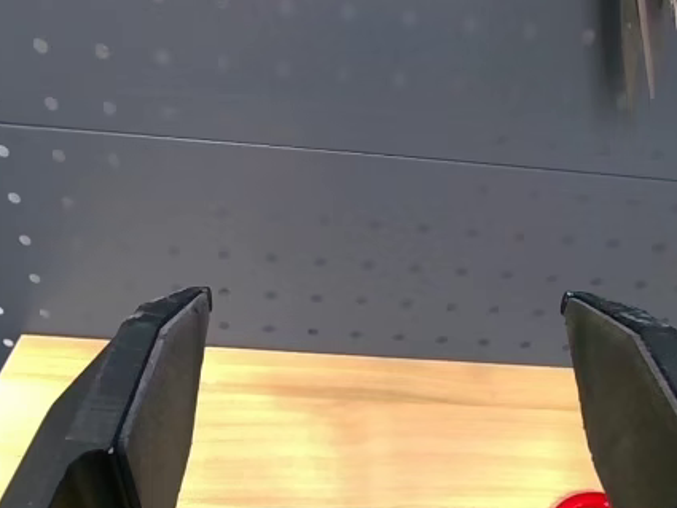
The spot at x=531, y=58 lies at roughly 25.2 cm from the camera.
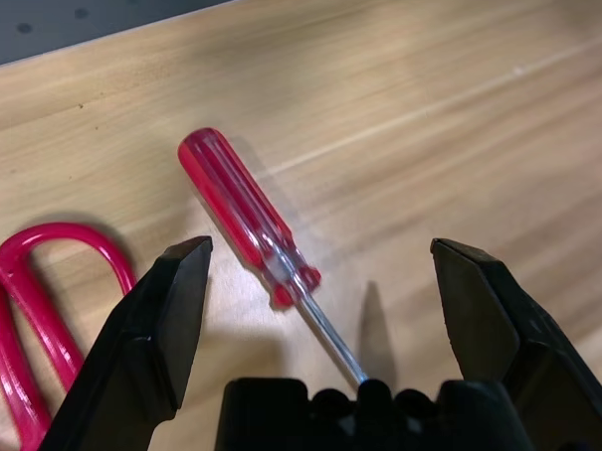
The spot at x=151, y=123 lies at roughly 18.6 cm from the camera.
